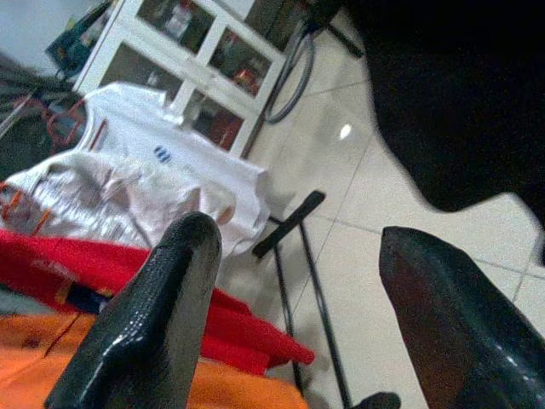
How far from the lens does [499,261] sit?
66.4cm

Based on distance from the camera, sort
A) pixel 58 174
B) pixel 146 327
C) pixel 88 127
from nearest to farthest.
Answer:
pixel 146 327 < pixel 58 174 < pixel 88 127

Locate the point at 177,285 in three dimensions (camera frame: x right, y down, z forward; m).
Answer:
(-0.019, 0.016, 0.067)

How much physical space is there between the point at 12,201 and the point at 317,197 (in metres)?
0.803

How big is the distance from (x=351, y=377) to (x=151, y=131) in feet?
2.705

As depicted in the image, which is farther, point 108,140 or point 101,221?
point 108,140

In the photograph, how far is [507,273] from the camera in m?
0.646

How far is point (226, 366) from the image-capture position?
26.64 inches

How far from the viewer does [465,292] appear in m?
0.066

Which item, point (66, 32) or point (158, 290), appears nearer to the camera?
point (158, 290)

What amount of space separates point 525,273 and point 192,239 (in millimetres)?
733

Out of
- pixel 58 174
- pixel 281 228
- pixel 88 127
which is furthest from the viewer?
pixel 281 228

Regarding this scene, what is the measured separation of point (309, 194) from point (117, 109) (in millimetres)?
629

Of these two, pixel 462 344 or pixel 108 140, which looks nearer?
pixel 462 344

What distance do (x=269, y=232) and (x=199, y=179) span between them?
52.9 cm

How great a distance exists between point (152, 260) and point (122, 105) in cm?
101.4

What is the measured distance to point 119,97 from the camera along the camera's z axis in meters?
0.955

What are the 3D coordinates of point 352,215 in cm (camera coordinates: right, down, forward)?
(22.2, 3.2, 100.3)

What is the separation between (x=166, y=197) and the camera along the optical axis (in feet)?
2.306

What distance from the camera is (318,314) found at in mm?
928

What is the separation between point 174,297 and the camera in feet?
0.211

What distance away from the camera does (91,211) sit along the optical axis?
69.0 centimetres

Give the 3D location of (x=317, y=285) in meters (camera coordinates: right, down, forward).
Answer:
(0.116, 0.230, 0.970)
